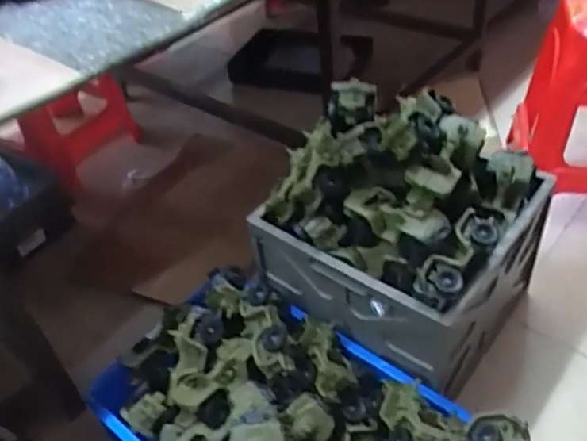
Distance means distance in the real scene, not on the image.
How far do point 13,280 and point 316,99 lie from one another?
3.507ft

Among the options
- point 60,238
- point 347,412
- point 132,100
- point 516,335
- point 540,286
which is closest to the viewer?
point 347,412

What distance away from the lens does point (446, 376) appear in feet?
3.39

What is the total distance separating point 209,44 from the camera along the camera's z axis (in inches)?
81.42

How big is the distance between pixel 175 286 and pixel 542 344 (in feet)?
3.09

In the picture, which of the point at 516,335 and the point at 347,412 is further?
the point at 516,335

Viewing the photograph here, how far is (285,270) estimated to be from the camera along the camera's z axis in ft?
3.68

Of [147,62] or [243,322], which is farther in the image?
[147,62]

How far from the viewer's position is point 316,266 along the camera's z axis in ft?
3.36

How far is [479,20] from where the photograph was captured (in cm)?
200.2

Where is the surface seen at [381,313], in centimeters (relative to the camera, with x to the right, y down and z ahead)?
(15.1, 15.9, 98.0)

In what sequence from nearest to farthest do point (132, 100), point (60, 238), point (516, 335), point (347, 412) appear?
point (347, 412) → point (516, 335) → point (60, 238) → point (132, 100)

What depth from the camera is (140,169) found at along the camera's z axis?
1.76 meters

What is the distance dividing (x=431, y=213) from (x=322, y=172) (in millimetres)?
199

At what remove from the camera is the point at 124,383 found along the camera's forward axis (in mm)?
1049

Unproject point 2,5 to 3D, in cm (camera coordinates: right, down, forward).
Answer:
(-48.9, -36.1, 96.6)

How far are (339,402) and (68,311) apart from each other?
751 millimetres

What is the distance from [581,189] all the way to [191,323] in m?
1.00

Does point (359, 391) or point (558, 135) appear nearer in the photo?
point (359, 391)

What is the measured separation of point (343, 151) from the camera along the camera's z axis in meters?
0.97

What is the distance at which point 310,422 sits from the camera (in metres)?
0.92

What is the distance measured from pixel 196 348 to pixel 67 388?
32.2cm

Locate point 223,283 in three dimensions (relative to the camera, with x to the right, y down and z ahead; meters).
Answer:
(-0.131, 0.118, 1.073)
